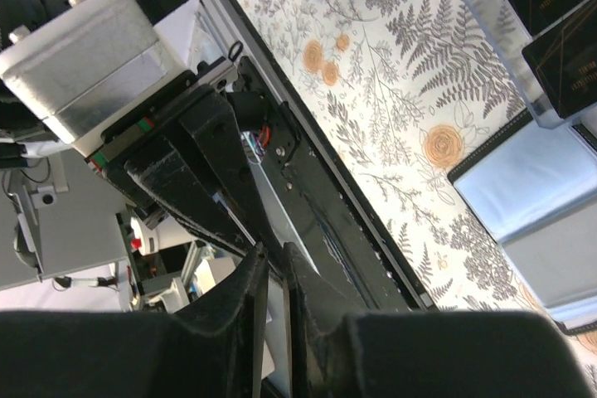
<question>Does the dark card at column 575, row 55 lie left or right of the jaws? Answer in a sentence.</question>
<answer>In this image, the dark card at column 575, row 55 sits on the gripper's right.</answer>
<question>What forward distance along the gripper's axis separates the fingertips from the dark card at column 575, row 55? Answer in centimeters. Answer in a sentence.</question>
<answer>The forward distance from the fingertips along the gripper's axis to the dark card at column 575, row 55 is 12.2 cm.</answer>
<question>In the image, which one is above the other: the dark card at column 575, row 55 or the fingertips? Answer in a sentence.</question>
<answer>The dark card at column 575, row 55 appears above the fingertips in the image.</answer>
